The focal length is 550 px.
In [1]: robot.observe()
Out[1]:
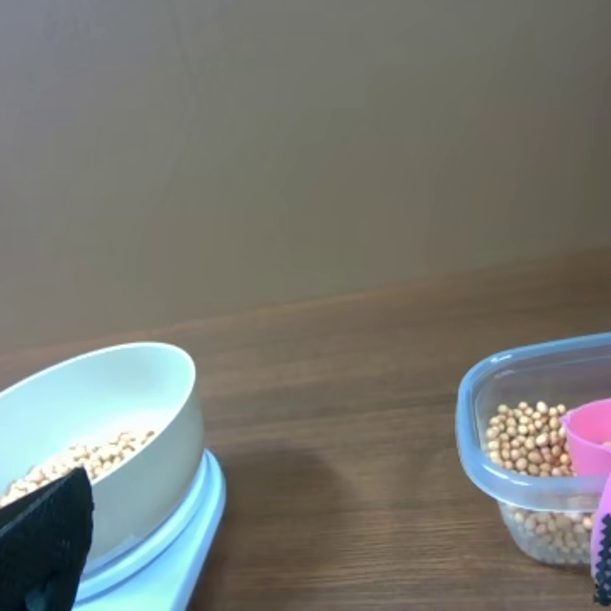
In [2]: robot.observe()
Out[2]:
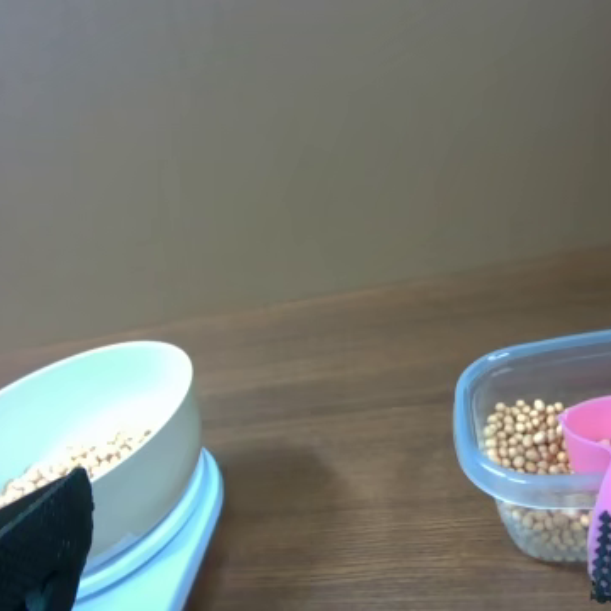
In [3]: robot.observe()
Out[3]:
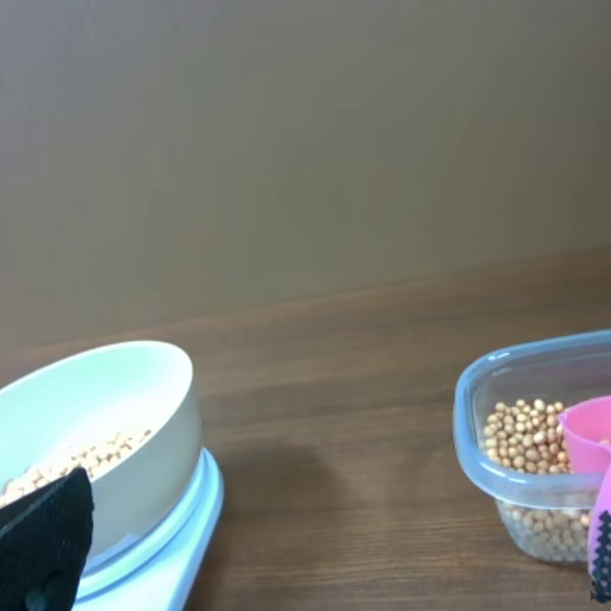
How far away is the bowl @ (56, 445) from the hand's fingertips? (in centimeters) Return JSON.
{"answer_cm": 36.5}

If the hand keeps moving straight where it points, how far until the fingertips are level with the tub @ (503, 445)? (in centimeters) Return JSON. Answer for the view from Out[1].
{"answer_cm": 18.0}

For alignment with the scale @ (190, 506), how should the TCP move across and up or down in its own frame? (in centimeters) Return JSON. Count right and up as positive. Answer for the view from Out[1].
{"right_cm": -10.2, "up_cm": -17.5}

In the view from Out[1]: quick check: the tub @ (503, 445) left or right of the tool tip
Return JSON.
{"answer": "right"}

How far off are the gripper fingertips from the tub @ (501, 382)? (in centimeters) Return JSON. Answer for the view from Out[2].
{"answer_cm": 24.7}

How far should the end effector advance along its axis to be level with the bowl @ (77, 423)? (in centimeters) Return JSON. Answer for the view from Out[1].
{"answer_cm": 24.8}

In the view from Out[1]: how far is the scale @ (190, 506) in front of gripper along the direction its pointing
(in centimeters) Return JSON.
{"answer_cm": 17.6}

